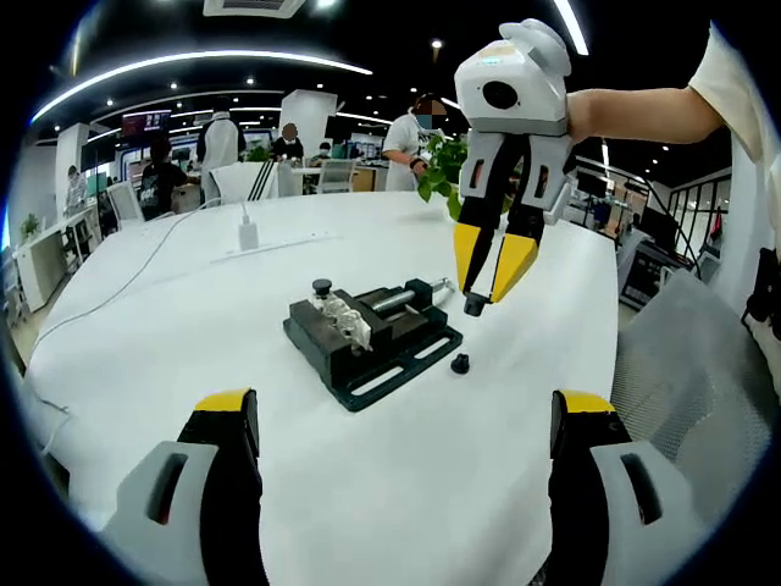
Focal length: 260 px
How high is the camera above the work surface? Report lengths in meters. The camera is at 0.172 m.
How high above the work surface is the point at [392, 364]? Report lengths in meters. It's 0.000 m up.
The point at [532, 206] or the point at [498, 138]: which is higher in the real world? It's the point at [498, 138].
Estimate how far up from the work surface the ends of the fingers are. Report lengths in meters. The drop is 0.069 m.
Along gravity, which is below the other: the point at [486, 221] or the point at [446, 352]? The point at [446, 352] is lower.
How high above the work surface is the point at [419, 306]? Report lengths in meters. It's 0.025 m up.
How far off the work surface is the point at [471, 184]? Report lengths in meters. Its height is 0.163 m.
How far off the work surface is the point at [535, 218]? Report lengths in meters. It's 0.153 m up.
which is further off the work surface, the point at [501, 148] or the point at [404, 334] The point at [501, 148] is higher.
